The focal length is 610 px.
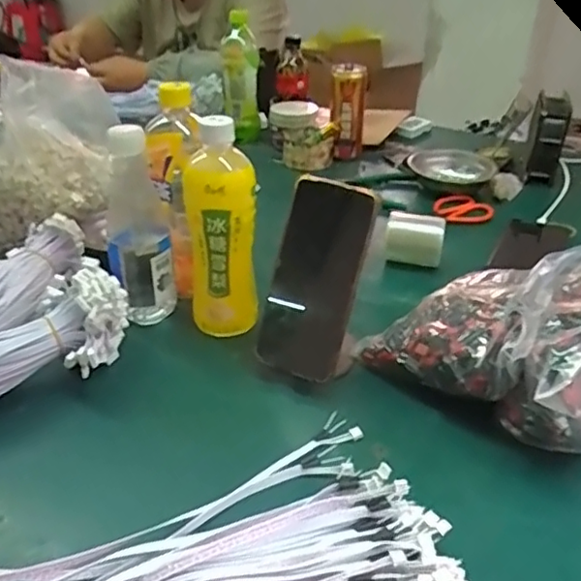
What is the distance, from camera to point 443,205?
33.21 inches

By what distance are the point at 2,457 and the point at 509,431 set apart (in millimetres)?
391

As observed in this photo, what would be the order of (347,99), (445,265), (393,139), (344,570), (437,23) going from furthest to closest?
1. (437,23)
2. (393,139)
3. (347,99)
4. (445,265)
5. (344,570)

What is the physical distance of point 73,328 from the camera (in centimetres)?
51.9

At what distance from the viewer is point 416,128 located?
1.097 metres

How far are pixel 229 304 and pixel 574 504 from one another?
32.8 cm

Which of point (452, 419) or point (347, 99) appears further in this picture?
point (347, 99)

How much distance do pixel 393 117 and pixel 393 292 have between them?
0.532m

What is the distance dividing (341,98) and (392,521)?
696 millimetres

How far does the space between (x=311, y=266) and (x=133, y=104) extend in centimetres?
87.4

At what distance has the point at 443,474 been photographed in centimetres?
45.1

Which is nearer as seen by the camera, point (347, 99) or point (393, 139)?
point (347, 99)

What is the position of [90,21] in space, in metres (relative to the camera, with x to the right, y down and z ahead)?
(-0.447, -0.601, 1.363)

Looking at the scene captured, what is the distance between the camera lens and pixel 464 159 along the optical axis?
910mm

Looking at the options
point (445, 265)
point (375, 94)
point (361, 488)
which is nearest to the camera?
point (361, 488)

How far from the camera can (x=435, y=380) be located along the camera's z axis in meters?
0.499

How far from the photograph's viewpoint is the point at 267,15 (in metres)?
1.349

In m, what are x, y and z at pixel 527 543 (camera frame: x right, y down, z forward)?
(0.155, 0.166, 0.403)

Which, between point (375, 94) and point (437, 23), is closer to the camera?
point (437, 23)

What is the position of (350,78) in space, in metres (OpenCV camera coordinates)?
(0.090, -0.320, 0.926)

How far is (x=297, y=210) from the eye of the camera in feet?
1.717

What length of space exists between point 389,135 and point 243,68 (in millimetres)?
273

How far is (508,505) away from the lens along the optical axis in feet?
1.405
